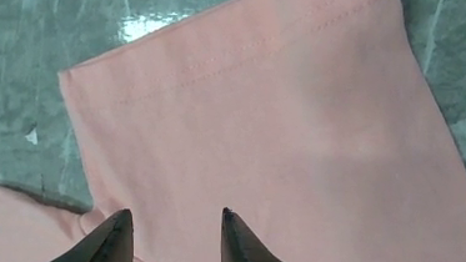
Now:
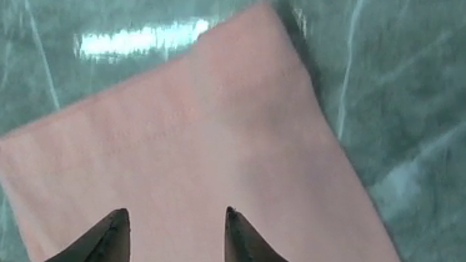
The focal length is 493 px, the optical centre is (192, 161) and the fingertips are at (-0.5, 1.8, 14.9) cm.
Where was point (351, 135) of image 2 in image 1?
[438, 69]
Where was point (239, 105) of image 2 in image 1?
[324, 33]
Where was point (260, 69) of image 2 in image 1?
out of view
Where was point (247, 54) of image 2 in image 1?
out of view
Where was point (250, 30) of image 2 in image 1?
out of view
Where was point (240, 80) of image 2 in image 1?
[328, 6]
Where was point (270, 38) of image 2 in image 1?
out of view
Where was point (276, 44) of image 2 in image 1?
out of view
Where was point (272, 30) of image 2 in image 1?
out of view
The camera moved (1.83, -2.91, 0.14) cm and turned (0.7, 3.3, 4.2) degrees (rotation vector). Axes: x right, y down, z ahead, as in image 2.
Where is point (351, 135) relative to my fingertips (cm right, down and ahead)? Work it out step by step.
Match in image 1: (438, 69)
Lens distortion: small
With the camera's turn undone = (438, 69) rotated by (-0.7, -3.3, -4.2) degrees = (396, 61)
Shift in y = 61 - 135 = -74 px
Pixels from centre = 61 - 161 = -100 px
Depth = (focal length · move down - pixels from centre · move ahead) / shift = (493 · (-2.91) - (-100) · 0.14) / (-74) = (-1434.63 - (-14)) / (-74) = -1420.63 / (-74) = 19.2 cm
Right of the camera = (x - centre x) · depth / focal length = (351 - 192) · 19.2 / 493 = 6.2 cm
Down from the camera = (y - centre y) · depth / focal length = (135 - 161) · 19.2 / 493 = -1.0 cm
From the fingertips = (right, down, depth) - fingertips = (6.2, -1.0, 19.2) - (-0.5, 1.8, 14.9) = (6.7, -2.8, 4.3) cm
Between the fingers? no
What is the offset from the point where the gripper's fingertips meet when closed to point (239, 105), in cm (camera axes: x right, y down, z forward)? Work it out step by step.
Match in image 1: (324, 33)
Lens distortion: small
With the camera's turn undone = (324, 33) rotated by (-0.7, -3.3, -4.2) degrees = (284, 33)
Shift in y = 33 - 105 = -72 px
Pixels from centre = 33 - 161 = -128 px
Depth = (focal length · move down - pixels from centre · move ahead) / shift = (493 · (-2.91) - (-128) · 0.14) / (-72) = (-1434.63 - (-17.92)) / (-72) = -1416.71 / (-72) = 19.7 cm
Right of the camera = (x - centre x) · depth / focal length = (239 - 192) · 19.7 / 493 = 1.9 cm
Down from the camera = (y - centre y) · depth / focal length = (105 - 161) · 19.7 / 493 = -2.2 cm
From the fingertips = (right, down, depth) - fingertips = (1.9, -2.2, 19.7) - (-0.5, 1.8, 14.9) = (2.4, -4.0, 4.8) cm
Between the fingers? no
